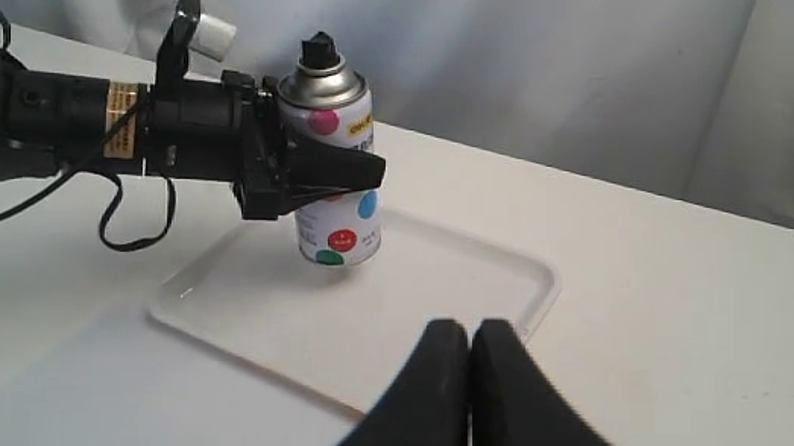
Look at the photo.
1. How much approach distance remains between the fingertips and the can at column 339, row 231? I need it in mm. A rough figure will do. Leave out the unit.
365
2. distance left right from fingers to the can at column 339, row 231? I need it in mm. A rough figure will do.
left 78
